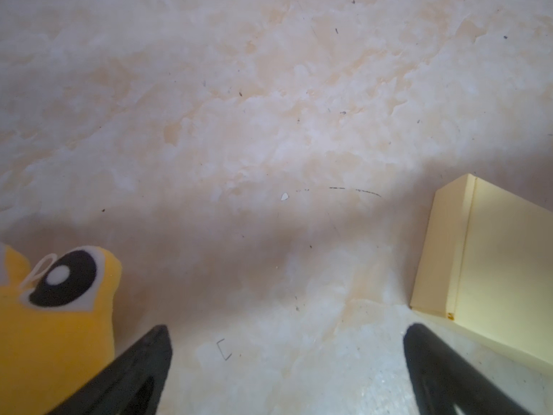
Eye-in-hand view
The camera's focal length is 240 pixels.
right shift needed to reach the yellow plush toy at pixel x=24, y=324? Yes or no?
no
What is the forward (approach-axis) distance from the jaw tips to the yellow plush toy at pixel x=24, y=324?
1.5 cm along the approach axis.
